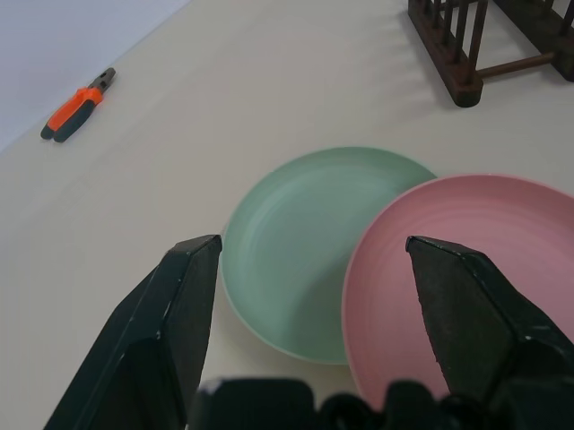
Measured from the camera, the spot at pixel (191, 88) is 0.44 m away.
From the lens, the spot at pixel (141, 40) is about 0.56 m away.
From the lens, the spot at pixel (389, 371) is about 0.20 m away.
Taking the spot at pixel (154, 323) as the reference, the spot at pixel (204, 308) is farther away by 0.02 m.
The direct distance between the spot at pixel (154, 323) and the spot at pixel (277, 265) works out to 0.21 m.
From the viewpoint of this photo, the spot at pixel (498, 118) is 0.30 m away.
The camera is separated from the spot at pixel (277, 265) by 0.27 m.
